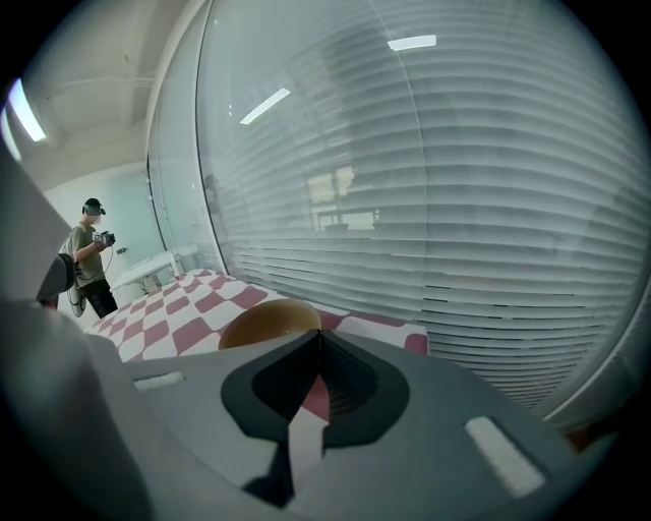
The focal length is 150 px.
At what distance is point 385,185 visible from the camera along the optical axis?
16.0cm

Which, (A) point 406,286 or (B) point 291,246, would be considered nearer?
(A) point 406,286

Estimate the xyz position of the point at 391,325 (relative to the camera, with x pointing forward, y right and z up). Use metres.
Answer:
(0.189, 0.091, -0.094)

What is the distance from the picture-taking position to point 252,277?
1.326 ft

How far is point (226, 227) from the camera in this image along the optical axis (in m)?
0.391

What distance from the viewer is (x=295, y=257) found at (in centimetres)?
28.5

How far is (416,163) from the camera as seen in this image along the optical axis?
5.23 inches

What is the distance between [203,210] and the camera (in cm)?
38.6

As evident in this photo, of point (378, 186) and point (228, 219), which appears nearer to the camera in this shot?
point (378, 186)

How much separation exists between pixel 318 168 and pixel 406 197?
0.393 ft

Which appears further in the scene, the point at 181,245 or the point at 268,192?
the point at 181,245

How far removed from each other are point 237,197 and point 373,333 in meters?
0.378

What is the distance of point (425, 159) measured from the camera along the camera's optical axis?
0.126 m

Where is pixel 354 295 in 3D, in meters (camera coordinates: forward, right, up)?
(0.244, 0.050, -0.065)

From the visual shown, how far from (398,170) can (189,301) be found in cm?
50.1

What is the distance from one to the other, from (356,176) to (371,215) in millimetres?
51

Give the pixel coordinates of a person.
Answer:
(91, 257)

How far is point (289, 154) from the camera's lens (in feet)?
0.683
